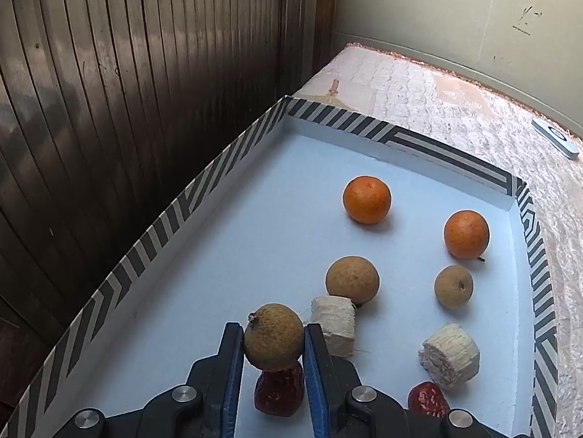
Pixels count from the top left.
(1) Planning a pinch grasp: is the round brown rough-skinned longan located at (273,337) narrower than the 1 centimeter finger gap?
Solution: No
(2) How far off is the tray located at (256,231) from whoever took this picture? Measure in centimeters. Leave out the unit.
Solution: 20.1
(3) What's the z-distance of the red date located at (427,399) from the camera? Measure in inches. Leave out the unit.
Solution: 4.9
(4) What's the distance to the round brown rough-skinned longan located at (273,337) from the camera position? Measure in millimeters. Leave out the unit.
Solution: 109
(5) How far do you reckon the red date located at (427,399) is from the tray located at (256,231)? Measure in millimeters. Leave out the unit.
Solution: 138
